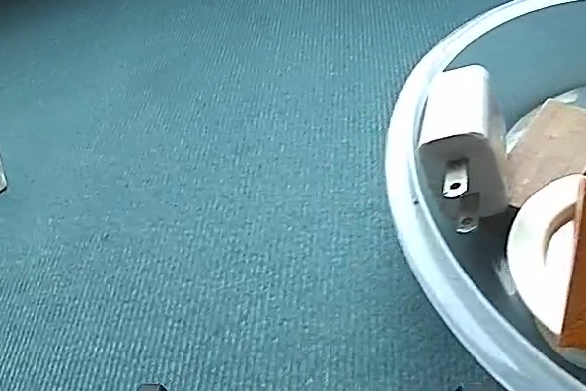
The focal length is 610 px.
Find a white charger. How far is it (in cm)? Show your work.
Location: (462, 156)
Endpoints: (417, 151), (504, 147)
Size in pixels = sqrt((504 - 417)^2 + (151 - 147)^2) = 87 px
Actual size: about 2.5 cm
Distance = focal length * actual size / size in pixels = 610 * 2.5 / 87 = 17.5 cm
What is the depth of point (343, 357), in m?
0.175
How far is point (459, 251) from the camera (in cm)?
17.9
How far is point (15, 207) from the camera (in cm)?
24.7
